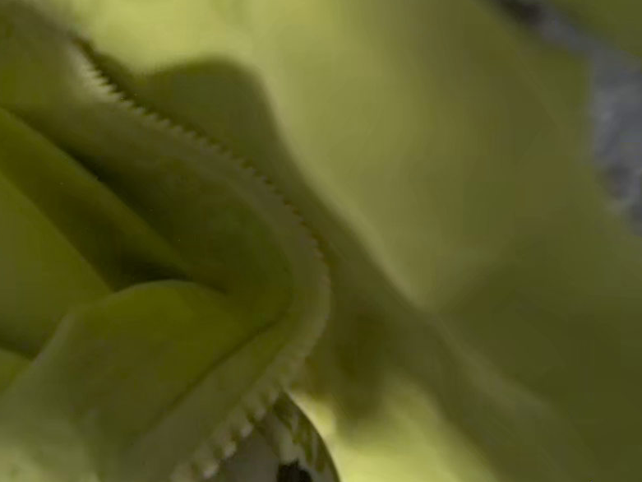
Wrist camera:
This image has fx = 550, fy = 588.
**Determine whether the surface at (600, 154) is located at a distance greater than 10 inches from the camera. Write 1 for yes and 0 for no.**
0

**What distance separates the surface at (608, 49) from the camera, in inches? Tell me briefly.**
Somewhere near 5.2 inches.

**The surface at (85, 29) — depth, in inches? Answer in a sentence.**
That's 5.2 inches.

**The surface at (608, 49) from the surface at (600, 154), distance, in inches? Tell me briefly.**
Around 0.9 inches.

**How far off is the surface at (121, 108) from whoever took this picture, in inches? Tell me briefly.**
Approximately 5.2 inches.

